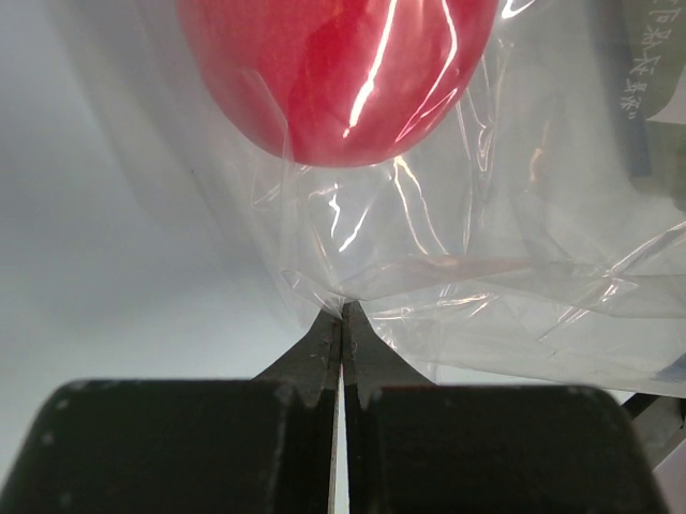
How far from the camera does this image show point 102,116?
0.123 m

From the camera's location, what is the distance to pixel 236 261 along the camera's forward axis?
0.160 metres

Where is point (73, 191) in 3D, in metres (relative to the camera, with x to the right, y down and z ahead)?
(-0.081, -0.021, 0.126)

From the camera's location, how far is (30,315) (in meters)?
0.131

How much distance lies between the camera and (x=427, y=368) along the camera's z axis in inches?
9.40

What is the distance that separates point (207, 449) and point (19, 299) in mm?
132

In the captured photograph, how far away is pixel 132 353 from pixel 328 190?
0.324ft

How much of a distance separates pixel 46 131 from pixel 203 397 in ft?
0.397

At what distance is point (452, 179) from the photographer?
21.2 cm

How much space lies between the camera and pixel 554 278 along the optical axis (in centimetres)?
27.1

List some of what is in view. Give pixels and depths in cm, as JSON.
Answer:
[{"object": "apple", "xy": [332, 75], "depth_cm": 11.7}]

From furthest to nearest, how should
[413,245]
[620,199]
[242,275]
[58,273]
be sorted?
[620,199], [413,245], [242,275], [58,273]

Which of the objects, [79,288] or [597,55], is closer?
[79,288]

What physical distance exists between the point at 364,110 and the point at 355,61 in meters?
0.014

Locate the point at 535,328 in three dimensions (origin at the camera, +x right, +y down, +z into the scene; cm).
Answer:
(12.9, 4.6, 27.6)

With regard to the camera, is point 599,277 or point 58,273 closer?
point 58,273

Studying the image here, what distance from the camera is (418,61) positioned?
121 millimetres

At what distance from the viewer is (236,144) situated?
0.487 ft
